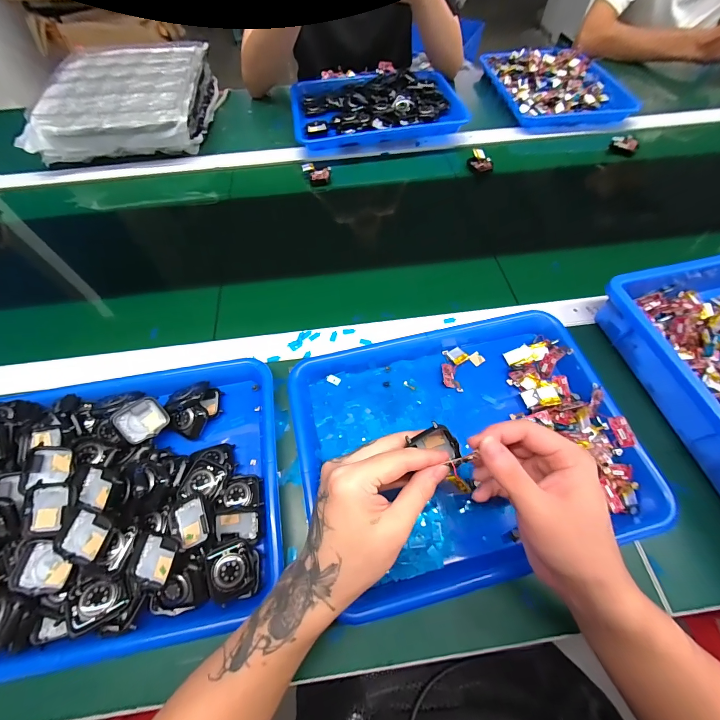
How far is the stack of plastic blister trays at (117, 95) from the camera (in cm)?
66.0
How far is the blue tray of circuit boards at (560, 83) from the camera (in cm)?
72.7
